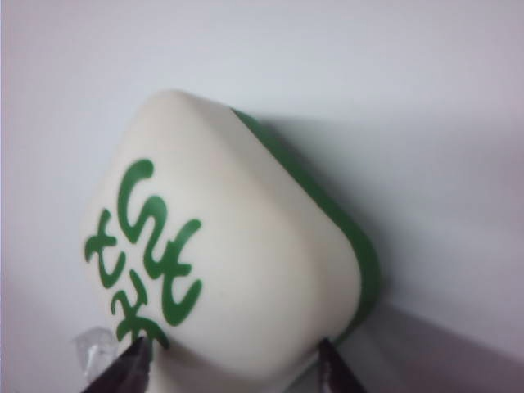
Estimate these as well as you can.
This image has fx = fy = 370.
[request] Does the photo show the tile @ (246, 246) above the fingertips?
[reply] yes
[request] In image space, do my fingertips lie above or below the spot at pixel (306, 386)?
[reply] above
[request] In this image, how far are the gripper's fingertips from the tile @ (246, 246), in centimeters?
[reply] 2.4
